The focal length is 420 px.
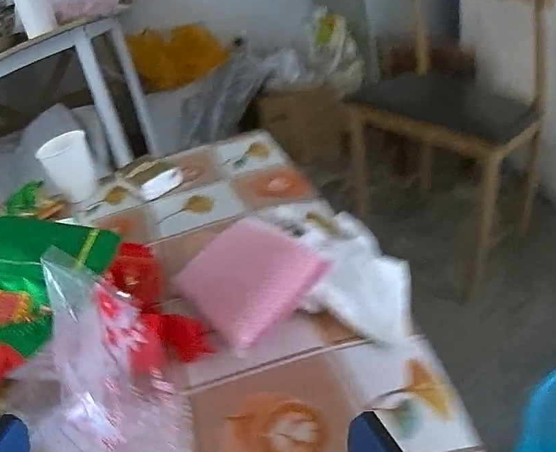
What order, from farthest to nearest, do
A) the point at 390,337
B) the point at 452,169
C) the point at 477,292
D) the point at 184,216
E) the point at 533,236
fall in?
1. the point at 452,169
2. the point at 533,236
3. the point at 477,292
4. the point at 184,216
5. the point at 390,337

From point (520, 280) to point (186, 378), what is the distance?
3.370 ft

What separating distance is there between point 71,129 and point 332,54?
3.707 ft

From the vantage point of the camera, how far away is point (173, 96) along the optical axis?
1706 millimetres

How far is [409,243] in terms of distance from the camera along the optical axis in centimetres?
117.2

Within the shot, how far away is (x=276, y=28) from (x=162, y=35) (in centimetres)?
61.3

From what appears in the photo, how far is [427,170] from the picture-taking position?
1.335 metres

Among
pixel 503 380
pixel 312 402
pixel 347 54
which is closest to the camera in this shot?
pixel 312 402

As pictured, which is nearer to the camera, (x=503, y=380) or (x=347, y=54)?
(x=503, y=380)

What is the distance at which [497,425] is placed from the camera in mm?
682

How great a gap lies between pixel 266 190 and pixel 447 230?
878 mm

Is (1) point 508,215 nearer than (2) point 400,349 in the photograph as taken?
No

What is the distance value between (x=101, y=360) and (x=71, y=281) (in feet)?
0.171

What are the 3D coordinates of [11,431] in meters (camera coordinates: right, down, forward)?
(-0.065, 0.049, 0.080)

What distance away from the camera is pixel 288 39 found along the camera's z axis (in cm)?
213.9

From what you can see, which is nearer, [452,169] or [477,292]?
[477,292]

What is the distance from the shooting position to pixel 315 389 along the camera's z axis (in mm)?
256

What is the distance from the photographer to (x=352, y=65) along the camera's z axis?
174.4 cm

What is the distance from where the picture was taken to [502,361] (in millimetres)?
806

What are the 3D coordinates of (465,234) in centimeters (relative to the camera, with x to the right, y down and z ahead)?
(56.3, -0.1, 118.4)

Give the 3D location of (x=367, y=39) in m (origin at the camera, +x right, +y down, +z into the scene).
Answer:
(0.405, -0.792, 1.652)

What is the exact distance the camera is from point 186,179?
22.07 inches

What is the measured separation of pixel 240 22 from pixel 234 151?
1721 millimetres
